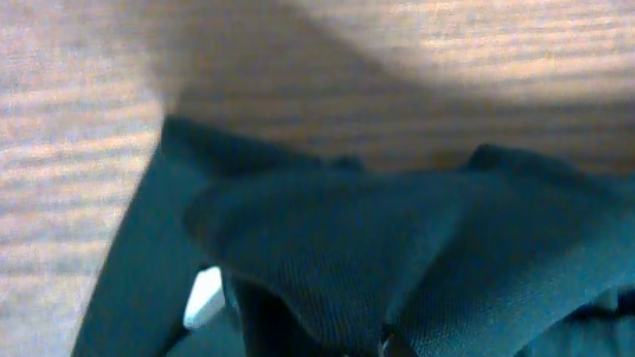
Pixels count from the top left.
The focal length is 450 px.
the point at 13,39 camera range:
202 mm.
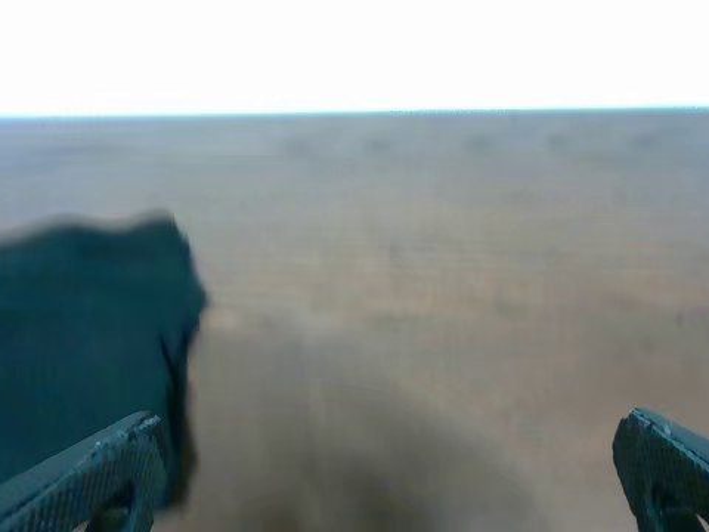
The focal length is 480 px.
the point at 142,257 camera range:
332 mm.
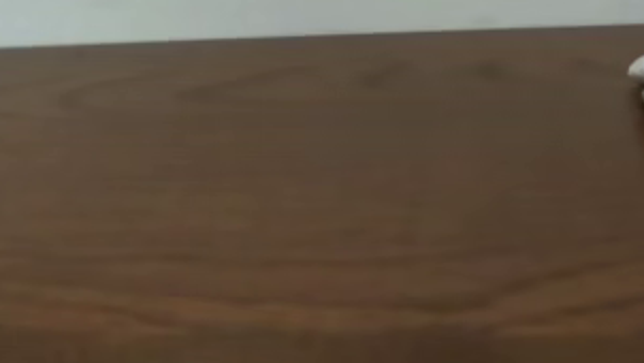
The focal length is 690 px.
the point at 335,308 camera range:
340 mm.
